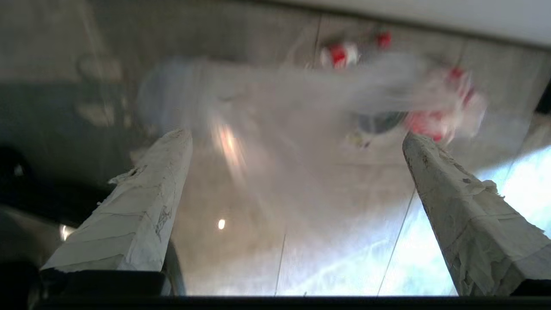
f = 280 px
I want to know how far point (285, 122) is from the camera. I need it in cm. Leave out the unit.
67.3
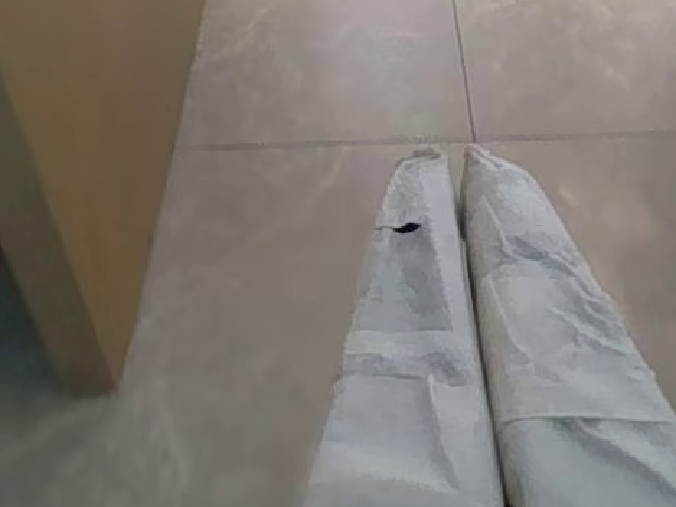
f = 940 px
I want to know how far point (59, 218) is from the camera. I need it in cm. Leave out the unit.
80.6
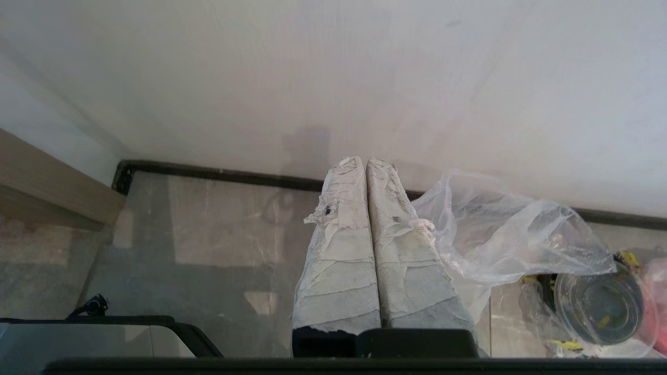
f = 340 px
I want to know how far point (169, 303) is from the camera. I need it in cm. Leave out the unit.
67.6
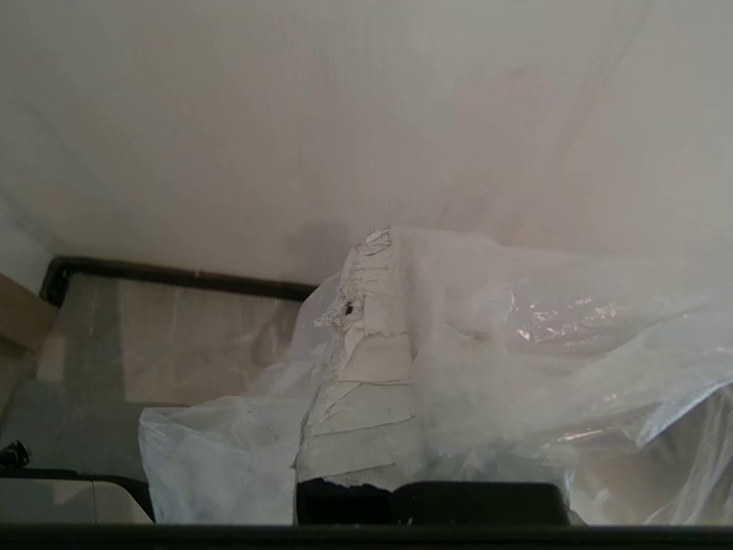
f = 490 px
I want to know how far point (600, 74) is from the camera. I need it in cm. Leave out the unit.
34.2
